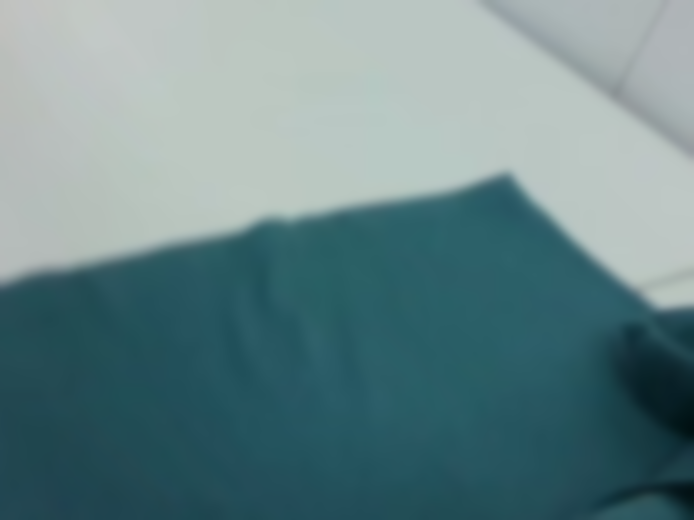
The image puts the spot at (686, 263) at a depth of 741 millimetres.
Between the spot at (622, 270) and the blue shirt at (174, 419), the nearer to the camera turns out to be the blue shirt at (174, 419).
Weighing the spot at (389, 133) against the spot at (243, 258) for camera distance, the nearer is the spot at (243, 258).
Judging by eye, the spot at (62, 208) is 531 millimetres from the camera.
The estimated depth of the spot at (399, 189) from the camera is 677 millimetres.
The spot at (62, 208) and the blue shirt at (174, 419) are 150 millimetres apart.
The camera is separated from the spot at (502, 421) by 524 millimetres.
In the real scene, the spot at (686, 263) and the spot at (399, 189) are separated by 213 millimetres, point to point.
